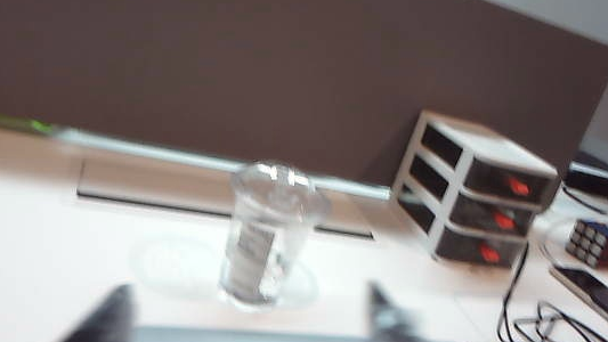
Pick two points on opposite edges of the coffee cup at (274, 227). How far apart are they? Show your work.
Physical span ≈ 12.9 cm
Endpoints: (265, 304), (282, 164)
Span in pixels = √((282 - 265)² + (304 - 164)²) = 141 px
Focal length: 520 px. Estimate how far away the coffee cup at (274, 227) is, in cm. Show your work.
Depth = focal length · physical span / span in pixels = 520 · 12.9 / 141 = 47.6 cm
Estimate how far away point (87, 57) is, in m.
0.636
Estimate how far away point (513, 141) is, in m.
0.861
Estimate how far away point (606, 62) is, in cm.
85.4
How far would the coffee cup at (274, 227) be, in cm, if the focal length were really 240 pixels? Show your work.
Depth = focal length · physical span / span in pixels = 240 · 12.9 / 141 = 22.0 cm
